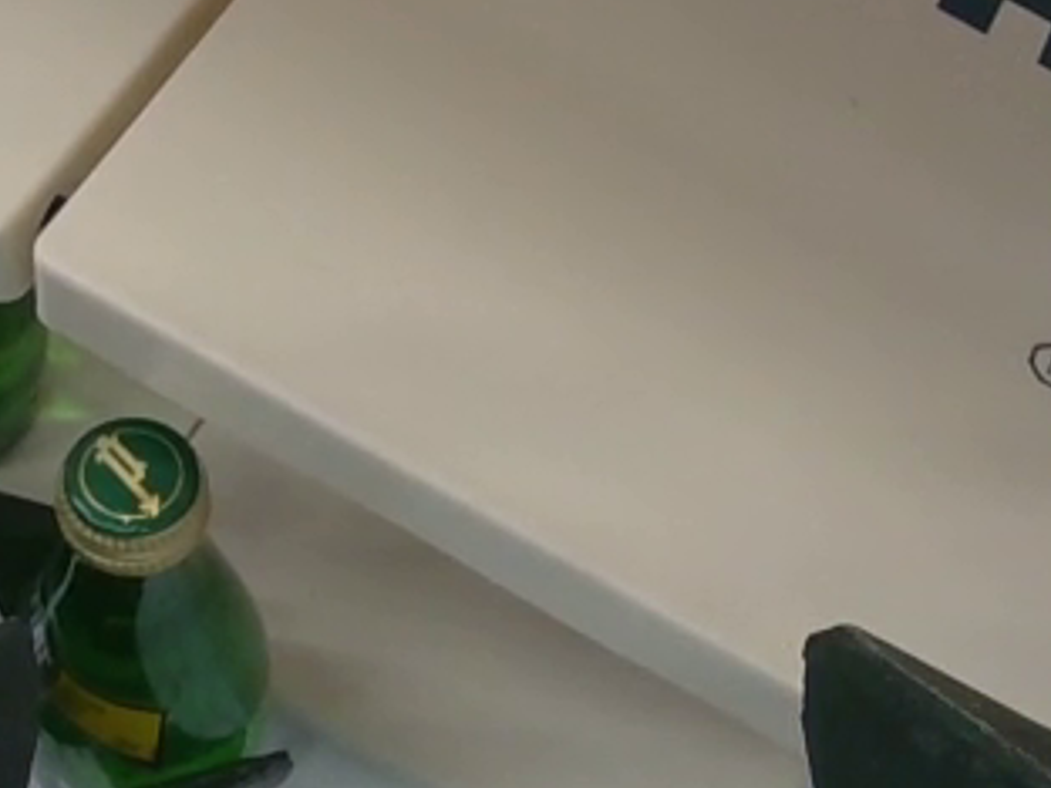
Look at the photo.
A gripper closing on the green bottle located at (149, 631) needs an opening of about 51 mm.
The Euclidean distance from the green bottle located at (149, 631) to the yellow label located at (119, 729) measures 30 mm.
